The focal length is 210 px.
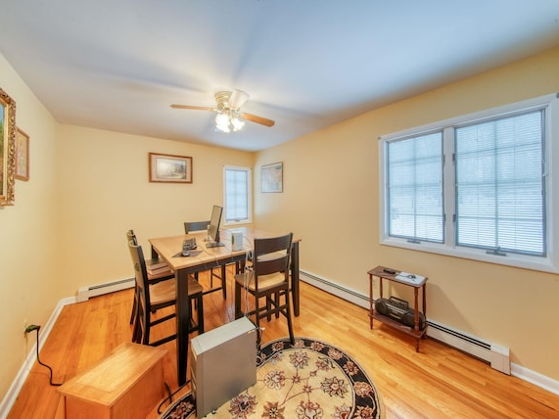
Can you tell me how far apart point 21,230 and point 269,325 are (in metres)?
2.26

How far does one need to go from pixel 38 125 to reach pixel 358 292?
3806 millimetres

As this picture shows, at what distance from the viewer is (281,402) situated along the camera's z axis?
1.37 meters

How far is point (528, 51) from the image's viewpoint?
53.4 inches

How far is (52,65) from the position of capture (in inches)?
61.7

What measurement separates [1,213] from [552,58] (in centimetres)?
382

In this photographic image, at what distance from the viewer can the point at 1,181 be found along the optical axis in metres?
1.39

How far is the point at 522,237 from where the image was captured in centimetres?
152

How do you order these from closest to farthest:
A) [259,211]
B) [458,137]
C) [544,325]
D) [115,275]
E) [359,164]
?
[544,325] → [458,137] → [359,164] → [115,275] → [259,211]

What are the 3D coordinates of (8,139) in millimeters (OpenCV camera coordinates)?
(-1756, -456, 1444)

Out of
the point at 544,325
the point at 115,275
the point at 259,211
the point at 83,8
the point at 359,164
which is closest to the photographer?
the point at 83,8

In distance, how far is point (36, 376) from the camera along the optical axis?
164 centimetres

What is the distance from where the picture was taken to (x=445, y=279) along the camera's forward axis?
184cm

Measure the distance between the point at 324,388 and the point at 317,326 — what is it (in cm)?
70

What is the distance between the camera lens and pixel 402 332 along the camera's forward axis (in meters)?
1.94

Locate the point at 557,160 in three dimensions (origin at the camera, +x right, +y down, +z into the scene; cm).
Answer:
(183, -32, 131)

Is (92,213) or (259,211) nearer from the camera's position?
(92,213)

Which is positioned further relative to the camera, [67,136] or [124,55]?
[67,136]

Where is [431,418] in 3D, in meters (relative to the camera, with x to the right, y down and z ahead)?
(0.92, 1.26, 1.23)

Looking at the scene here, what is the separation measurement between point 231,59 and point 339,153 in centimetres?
173

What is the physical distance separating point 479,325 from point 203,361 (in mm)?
2124

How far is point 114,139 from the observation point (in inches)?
120

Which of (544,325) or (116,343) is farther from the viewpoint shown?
(116,343)
